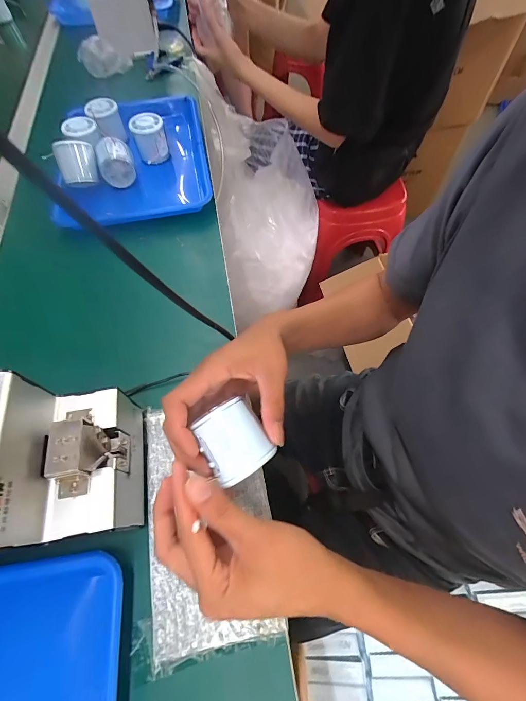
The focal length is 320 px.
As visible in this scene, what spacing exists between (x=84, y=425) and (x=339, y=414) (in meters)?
0.390

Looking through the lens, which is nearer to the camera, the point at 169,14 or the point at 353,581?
the point at 353,581

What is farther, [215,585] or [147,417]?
[147,417]

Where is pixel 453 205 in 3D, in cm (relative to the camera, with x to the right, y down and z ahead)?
(16.3, -12.4, 27.2)

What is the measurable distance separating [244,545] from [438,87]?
85.6 cm

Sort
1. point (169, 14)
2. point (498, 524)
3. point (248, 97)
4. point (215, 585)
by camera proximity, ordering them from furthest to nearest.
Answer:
point (248, 97) → point (169, 14) → point (498, 524) → point (215, 585)

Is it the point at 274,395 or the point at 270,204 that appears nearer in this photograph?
the point at 274,395

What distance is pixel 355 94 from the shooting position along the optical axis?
0.580 metres

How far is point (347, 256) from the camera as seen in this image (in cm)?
138.3

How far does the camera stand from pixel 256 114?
1.310 m

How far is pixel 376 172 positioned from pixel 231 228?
380mm

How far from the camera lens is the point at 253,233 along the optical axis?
0.787m

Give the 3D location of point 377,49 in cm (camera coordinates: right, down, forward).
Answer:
(19.0, -50.1, 53.0)

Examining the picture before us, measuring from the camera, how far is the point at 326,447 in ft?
1.742

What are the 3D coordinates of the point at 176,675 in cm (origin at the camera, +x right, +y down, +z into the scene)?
(-7.4, 27.6, 27.1)

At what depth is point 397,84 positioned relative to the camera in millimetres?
590

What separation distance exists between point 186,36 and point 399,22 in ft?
2.017

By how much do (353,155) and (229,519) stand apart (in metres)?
0.738

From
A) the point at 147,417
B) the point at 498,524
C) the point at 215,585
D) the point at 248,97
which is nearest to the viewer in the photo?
the point at 215,585

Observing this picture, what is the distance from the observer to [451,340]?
28.0cm

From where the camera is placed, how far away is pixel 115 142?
518 millimetres

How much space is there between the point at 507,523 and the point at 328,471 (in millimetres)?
290

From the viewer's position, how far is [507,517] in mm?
243
